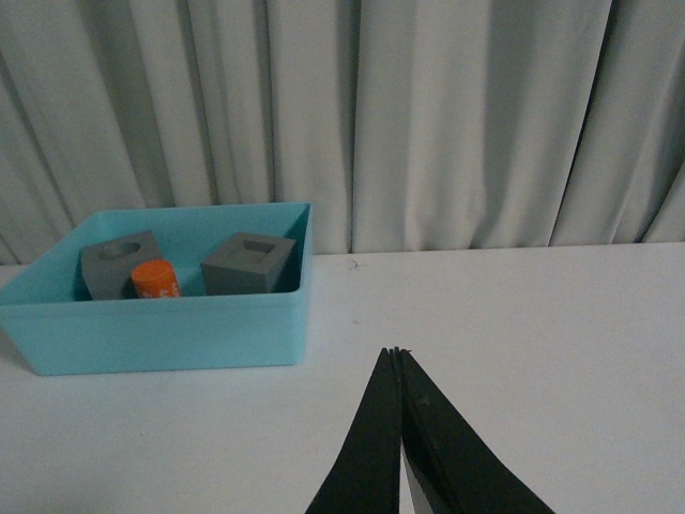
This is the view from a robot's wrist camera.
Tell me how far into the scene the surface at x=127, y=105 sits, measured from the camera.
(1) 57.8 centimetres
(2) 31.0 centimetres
1
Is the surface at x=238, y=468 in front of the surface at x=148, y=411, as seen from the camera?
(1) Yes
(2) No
1
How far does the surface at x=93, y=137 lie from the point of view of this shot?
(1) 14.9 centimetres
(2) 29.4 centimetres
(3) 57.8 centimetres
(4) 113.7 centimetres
3
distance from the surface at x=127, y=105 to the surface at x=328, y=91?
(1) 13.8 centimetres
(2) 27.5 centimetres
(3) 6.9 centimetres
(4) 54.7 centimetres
2
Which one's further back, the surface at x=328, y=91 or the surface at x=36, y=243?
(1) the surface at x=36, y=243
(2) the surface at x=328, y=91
1
